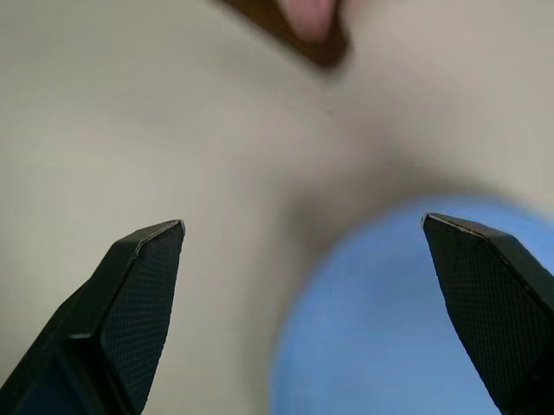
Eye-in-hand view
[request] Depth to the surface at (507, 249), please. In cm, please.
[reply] 7.0 cm
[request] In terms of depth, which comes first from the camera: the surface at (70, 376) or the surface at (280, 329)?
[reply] the surface at (70, 376)
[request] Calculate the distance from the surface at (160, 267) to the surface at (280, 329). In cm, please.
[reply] 11.9 cm
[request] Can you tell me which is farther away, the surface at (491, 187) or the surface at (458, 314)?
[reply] the surface at (491, 187)
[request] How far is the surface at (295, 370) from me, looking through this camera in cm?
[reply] 18.1 cm
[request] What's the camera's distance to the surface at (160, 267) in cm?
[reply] 8.2 cm
